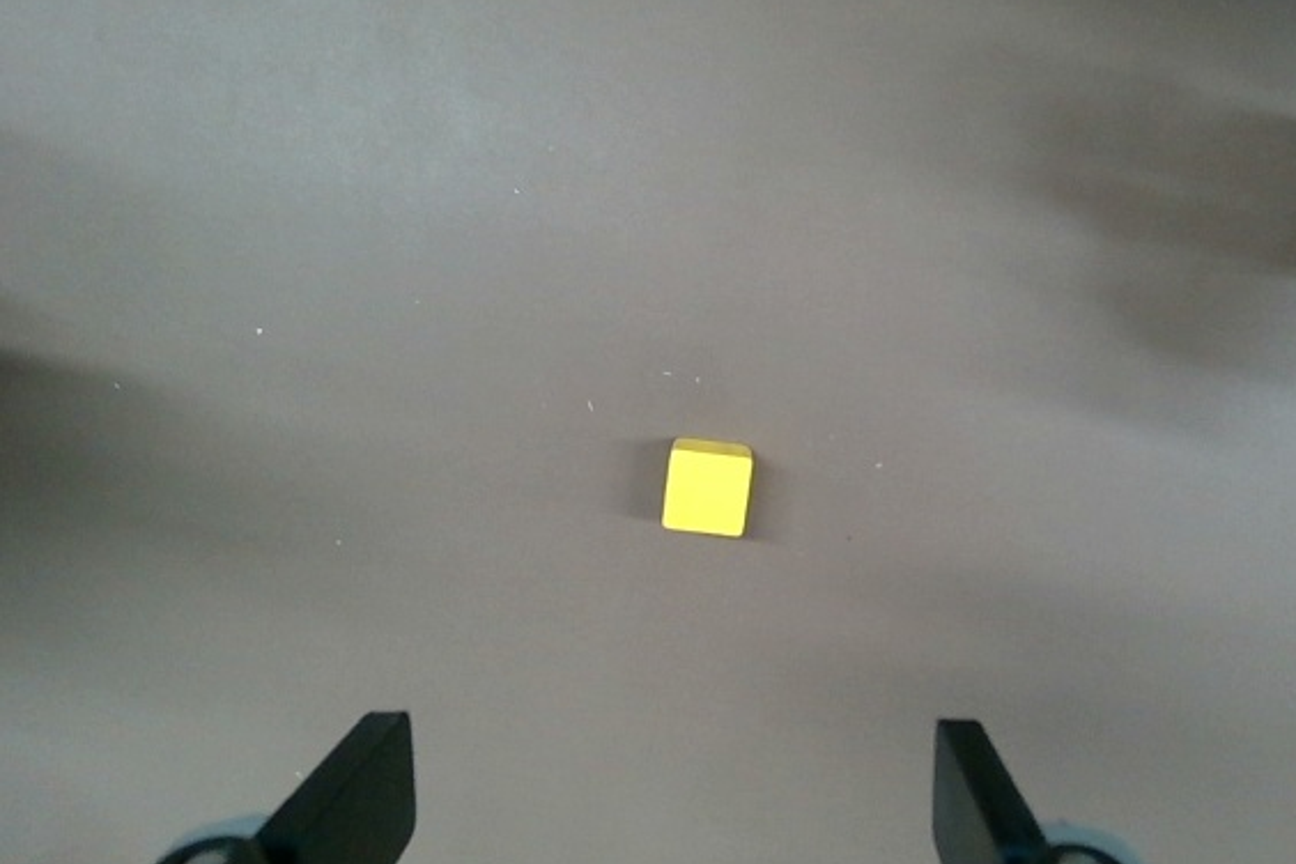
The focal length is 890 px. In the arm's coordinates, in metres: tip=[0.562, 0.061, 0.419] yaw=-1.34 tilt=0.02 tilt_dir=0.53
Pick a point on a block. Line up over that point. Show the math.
Block: at (708, 488)
Going straight down, the gripper lands at: (720, 456)
Offset right in the picture ~ -0.007 m
Offset up in the picture ~ -0.019 m
Picture right, in the arm's axes = (cos(yaw), sin(yaw)) = (cos(-1.34), sin(-1.34)) = (0.229, -0.973)
Picture up, in the arm's axes = (-sin(yaw), cos(yaw)) = (0.973, 0.229)
Move = offset right * picture right + offset up * picture up = -0.007 * (0.229, -0.973) + (-0.019) * (0.973, 0.229) = (-0.020, 0.002) m
New position = tip + move = (0.562, 0.061) + (-0.020, 0.002) = (0.542, 0.063) m
Length of the move = sqrt((-0.020)**2 + 0.002**2) = 0.02010 m
Lined up before moving (within 0.02 m)? 0.02010 >= 0.02, so no
